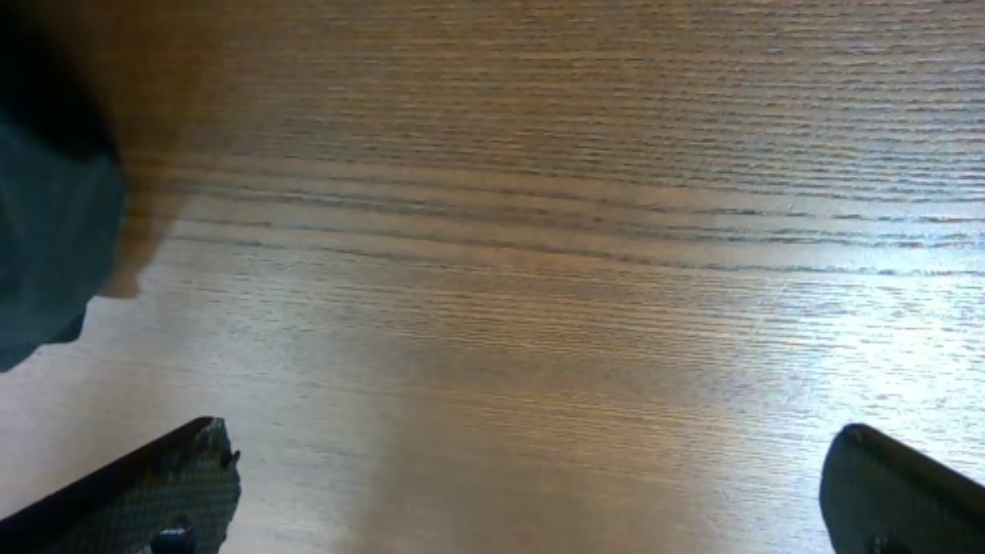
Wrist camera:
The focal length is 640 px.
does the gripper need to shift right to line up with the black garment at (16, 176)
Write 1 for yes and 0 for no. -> 0
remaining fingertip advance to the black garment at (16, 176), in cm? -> 11 centimeters
